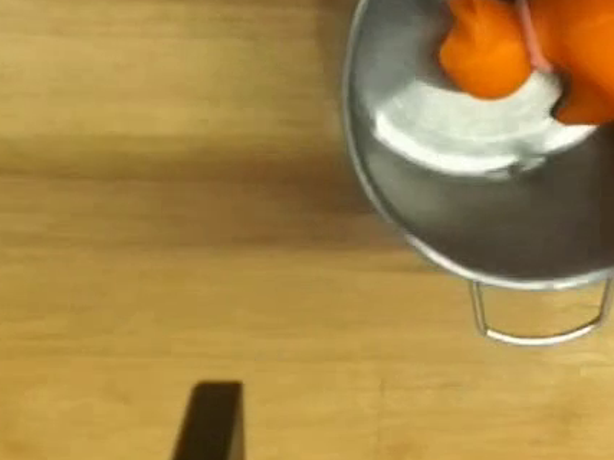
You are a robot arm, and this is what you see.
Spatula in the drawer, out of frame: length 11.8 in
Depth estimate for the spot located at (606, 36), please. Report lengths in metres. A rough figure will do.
Estimated at 0.25m.
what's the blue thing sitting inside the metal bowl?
The thing in the bowl is orange, not blue.
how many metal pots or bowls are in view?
just one
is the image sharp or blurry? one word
Blurry
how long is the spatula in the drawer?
11.8 in
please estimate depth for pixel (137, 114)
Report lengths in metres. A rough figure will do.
0.29m from the camera.
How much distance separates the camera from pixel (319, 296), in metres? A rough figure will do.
Pixel (319, 296) sits about 0.32m away.
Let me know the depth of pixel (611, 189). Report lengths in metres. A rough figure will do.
0.27m or so.
